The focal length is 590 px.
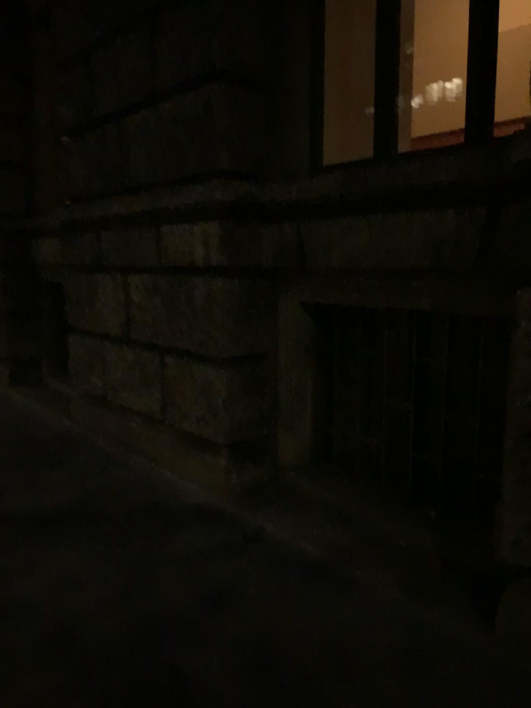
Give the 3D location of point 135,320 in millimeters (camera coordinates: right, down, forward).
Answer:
(-887, -175, 4070)

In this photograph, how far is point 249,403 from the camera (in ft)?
11.4

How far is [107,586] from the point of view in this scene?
258cm

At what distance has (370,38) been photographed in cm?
407

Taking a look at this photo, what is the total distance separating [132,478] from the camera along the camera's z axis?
151 inches

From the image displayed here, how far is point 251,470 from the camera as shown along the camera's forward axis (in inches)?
138

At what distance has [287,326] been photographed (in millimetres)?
3494

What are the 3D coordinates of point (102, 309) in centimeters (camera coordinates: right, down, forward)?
(-123, -28, 448)

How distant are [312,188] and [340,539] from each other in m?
1.74

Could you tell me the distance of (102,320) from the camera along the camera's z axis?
14.8ft

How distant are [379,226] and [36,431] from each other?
341 centimetres

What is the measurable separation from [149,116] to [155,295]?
3.64ft

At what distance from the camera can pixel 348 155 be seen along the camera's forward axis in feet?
13.3

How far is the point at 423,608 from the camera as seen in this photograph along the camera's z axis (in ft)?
7.63

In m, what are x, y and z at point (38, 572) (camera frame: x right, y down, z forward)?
(-1.04, 1.04, 2.71)
